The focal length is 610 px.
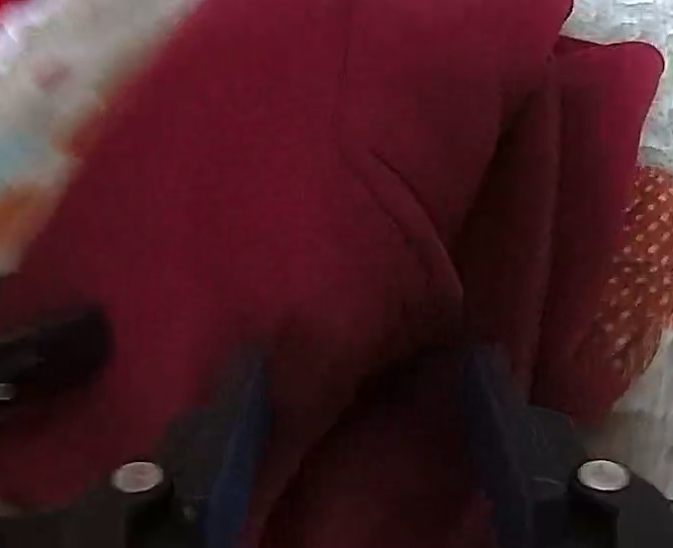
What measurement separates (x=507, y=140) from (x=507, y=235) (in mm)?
30

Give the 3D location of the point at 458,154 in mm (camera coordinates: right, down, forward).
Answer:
(32, -31, 156)

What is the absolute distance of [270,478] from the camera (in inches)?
5.26

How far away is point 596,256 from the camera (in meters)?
0.166

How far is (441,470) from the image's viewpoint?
140mm

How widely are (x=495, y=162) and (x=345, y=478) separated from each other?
9.5cm

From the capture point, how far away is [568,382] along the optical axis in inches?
6.16

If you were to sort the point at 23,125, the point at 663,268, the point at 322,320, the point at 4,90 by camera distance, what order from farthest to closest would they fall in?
1. the point at 4,90
2. the point at 23,125
3. the point at 663,268
4. the point at 322,320

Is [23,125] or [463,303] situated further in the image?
[23,125]

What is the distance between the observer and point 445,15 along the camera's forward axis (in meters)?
0.173

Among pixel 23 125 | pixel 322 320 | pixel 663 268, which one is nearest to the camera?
pixel 322 320

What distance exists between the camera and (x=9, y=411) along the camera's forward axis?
0.500 feet

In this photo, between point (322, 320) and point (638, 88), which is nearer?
point (322, 320)

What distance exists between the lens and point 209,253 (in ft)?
0.533

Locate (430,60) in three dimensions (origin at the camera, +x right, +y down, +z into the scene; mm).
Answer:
(27, -60, 165)

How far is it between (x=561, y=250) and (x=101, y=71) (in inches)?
14.80

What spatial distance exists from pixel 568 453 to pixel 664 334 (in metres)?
0.089

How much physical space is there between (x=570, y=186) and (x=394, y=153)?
58 mm

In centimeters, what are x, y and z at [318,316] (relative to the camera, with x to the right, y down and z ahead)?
(-0.4, 1.0, 14.2)

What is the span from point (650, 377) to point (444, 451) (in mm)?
61

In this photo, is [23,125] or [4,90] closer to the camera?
[23,125]

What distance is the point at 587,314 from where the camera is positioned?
16.2 cm

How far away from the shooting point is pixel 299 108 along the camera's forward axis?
0.170 m
